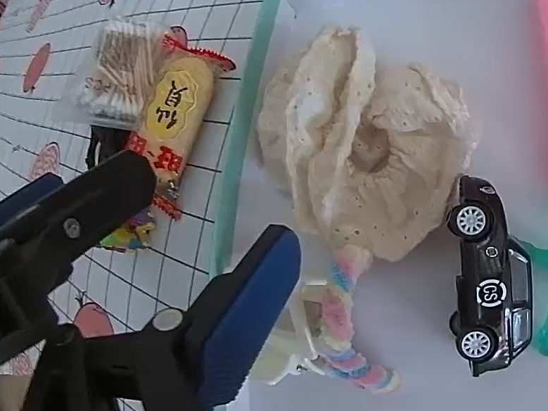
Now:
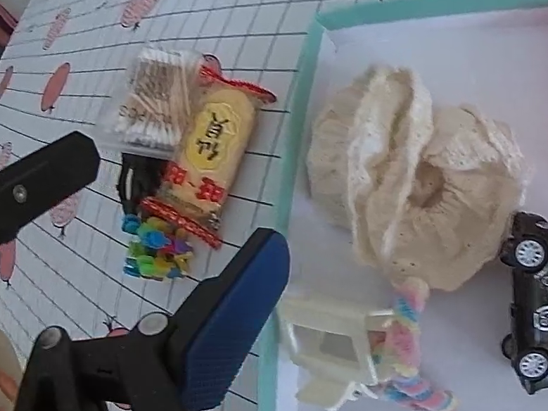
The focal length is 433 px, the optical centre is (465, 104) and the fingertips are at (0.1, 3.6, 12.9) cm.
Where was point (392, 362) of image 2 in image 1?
[323, 335]
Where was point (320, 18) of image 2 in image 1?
out of view
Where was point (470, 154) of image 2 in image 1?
[413, 114]
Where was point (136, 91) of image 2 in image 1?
[102, 62]
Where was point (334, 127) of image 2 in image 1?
[285, 91]
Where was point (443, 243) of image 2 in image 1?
[389, 210]
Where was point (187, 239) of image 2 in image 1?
[148, 210]
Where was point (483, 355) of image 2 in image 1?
[427, 331]
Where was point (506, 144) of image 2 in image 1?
[452, 103]
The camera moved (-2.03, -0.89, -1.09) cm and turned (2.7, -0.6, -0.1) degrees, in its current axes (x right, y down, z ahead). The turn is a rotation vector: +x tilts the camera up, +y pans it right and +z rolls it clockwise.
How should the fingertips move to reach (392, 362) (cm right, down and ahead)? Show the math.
In image 1: (323, 335)
Lens distortion: too large to triangulate
Estimated depth ≈ 13.2 cm
Right of the camera ≈ -2.6 cm
Down from the camera ≈ 9.1 cm
Offset = (right, down, depth) - fingertips = (-2.6, 9.1, 13.2) - (0.1, 3.6, 12.9) = (-2.7, 5.5, 0.3) cm
Would closing now pinch that exact spot? no
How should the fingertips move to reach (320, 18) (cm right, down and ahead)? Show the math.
In image 1: out of view, so can't triangulate
Estimated depth ≈ 23.6 cm
Right of the camera ≈ -8.3 cm
Down from the camera ≈ -4.9 cm
Offset = (right, down, depth) - fingertips = (-8.3, -4.9, 23.6) - (0.1, 3.6, 12.9) = (-8.4, -8.5, 10.7) cm
Would closing now pinch that exact spot? no
